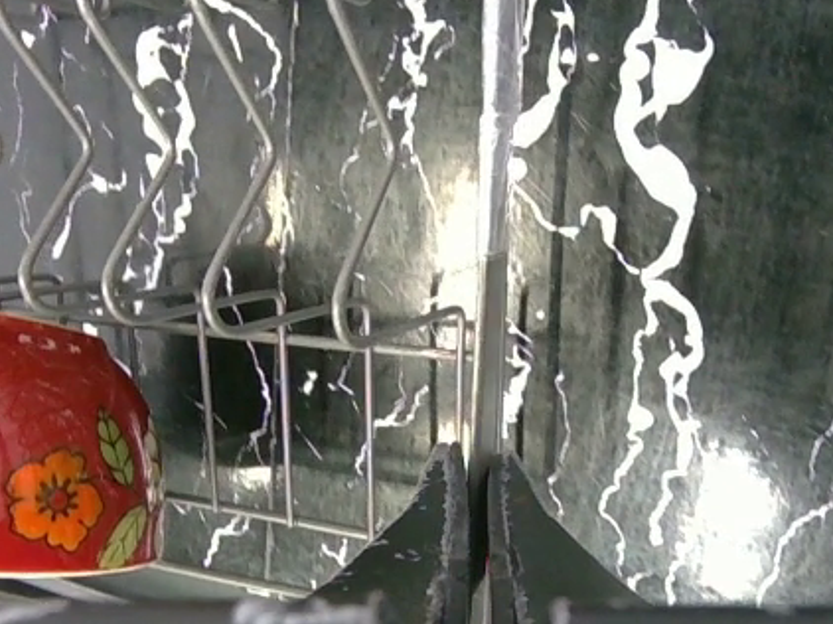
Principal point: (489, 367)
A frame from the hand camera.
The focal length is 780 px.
Operator: the fingertips are the origin. camera axes are x forward, y right, z down. where is the cup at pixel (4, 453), in millimetres?
Robot: (35, -115, 1)
